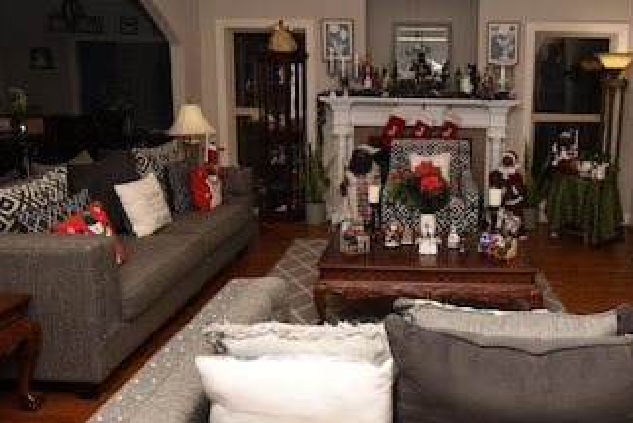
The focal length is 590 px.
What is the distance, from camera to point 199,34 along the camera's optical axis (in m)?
6.19

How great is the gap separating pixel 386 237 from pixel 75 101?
5.95 meters

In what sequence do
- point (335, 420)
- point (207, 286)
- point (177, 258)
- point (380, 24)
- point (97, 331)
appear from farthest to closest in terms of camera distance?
1. point (380, 24)
2. point (207, 286)
3. point (177, 258)
4. point (97, 331)
5. point (335, 420)

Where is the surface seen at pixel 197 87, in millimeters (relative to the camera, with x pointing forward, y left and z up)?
(6195, 1162, 1261)

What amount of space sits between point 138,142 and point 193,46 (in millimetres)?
1306

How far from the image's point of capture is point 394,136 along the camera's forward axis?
562cm

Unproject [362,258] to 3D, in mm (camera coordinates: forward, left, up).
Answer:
(3410, -278, -265)

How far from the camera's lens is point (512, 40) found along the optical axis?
5.68 meters

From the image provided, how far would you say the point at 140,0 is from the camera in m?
5.18

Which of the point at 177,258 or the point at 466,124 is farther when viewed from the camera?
the point at 466,124

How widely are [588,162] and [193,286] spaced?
3.51m

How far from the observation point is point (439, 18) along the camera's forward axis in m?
6.55

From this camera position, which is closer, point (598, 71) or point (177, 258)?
point (177, 258)

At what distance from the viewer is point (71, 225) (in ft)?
10.8

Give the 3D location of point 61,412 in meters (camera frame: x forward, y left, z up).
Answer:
(2.87, 1.10, -0.88)

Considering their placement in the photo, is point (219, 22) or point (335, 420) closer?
point (335, 420)

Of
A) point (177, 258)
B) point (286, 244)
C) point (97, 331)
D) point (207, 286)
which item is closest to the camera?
point (97, 331)

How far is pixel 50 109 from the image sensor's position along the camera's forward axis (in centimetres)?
806

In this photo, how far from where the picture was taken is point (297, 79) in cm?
605

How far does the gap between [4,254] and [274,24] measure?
13.1ft

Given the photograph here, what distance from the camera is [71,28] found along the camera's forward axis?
659cm

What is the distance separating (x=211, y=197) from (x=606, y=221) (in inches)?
132

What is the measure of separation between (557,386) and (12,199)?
2769mm
